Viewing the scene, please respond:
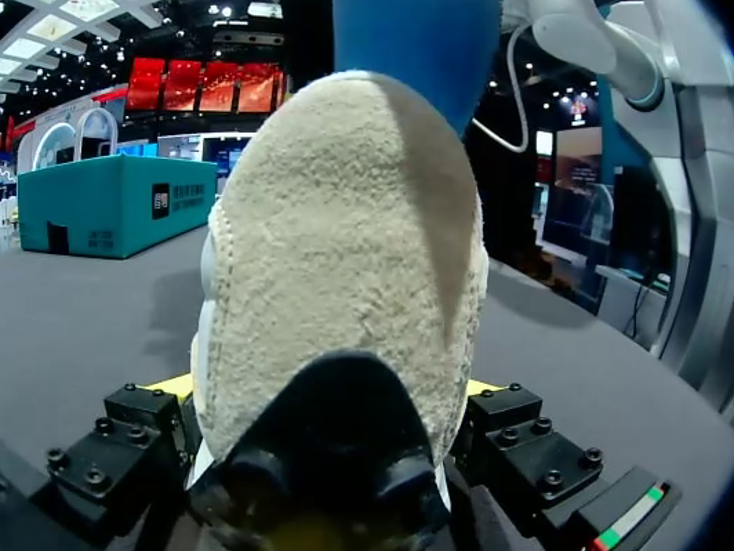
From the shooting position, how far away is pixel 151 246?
13.97 inches

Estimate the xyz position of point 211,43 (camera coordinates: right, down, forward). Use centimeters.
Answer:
(-269.2, -427.5, 349.3)

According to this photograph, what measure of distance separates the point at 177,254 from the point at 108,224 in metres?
0.112

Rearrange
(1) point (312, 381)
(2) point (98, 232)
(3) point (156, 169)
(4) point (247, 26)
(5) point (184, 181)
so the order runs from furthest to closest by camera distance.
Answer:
(4) point (247, 26), (5) point (184, 181), (3) point (156, 169), (2) point (98, 232), (1) point (312, 381)

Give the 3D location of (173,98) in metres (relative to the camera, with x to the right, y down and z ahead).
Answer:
(-3.392, -3.208, 3.667)

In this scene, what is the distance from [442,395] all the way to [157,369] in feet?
0.495

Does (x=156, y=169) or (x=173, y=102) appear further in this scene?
(x=173, y=102)

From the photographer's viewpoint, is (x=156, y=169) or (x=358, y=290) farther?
(x=156, y=169)

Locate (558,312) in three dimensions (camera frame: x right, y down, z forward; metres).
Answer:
(0.228, 0.045, 0.290)

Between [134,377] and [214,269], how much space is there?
12.0 cm

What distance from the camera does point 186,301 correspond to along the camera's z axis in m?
0.214

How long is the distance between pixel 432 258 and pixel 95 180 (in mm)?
421

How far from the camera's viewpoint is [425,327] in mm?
66

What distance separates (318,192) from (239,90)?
5.538 m

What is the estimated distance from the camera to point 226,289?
0.199 feet

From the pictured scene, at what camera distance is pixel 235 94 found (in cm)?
400.9

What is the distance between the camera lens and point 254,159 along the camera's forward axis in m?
0.062

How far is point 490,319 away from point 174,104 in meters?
5.820

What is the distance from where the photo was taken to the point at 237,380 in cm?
5.9

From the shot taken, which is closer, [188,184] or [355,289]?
[355,289]

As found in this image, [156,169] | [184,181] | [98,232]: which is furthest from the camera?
[184,181]

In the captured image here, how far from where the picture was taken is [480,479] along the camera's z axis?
0.071 meters

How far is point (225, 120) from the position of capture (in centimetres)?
412.8
